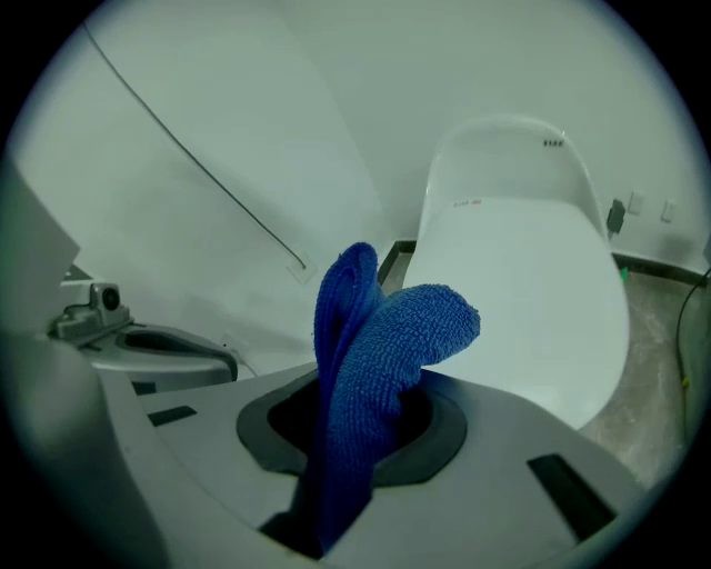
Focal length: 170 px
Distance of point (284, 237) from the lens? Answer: 491 mm
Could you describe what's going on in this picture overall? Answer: A robot gripper with a pale grey body is holding a blue textured cloth in front of a smooth, rounded white object. Behind it are plain pale walls, with a thin cable running down one of them. Another grey device is visible at the left.
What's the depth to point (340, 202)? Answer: 657 mm
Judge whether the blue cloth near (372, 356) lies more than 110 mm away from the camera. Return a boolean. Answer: false
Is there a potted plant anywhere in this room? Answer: No, there isn't.
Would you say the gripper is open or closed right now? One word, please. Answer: Closed
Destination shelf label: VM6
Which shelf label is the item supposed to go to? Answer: VM6
